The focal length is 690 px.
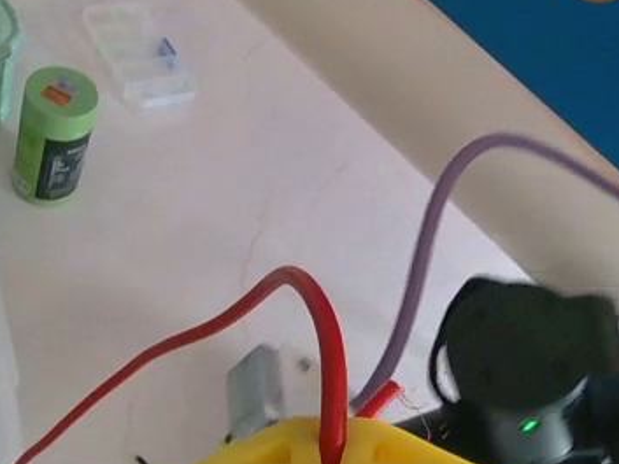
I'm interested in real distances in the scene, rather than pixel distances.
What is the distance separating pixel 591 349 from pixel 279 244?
383 millimetres

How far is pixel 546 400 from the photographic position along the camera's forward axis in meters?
0.250

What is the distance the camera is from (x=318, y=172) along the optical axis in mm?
687

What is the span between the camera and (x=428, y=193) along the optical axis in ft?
2.424

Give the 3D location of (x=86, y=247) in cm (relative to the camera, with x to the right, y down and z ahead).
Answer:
(-17.2, 1.2, 53.6)

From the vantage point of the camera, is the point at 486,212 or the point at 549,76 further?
the point at 486,212

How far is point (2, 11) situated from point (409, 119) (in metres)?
0.454

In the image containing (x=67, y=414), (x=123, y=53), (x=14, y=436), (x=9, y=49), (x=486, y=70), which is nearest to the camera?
(x=14, y=436)

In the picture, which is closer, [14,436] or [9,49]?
[14,436]

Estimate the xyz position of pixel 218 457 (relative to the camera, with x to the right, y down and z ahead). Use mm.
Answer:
(-11, 26, 82)

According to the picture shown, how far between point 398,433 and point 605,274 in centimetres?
72.6

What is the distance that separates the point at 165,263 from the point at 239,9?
367 millimetres

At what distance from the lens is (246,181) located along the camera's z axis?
64.2 centimetres

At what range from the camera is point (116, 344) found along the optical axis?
1.649 feet

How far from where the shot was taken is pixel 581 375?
25.2cm

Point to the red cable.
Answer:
(288,282)

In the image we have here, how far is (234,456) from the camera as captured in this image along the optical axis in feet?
0.268

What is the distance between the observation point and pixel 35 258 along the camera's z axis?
1.690 ft
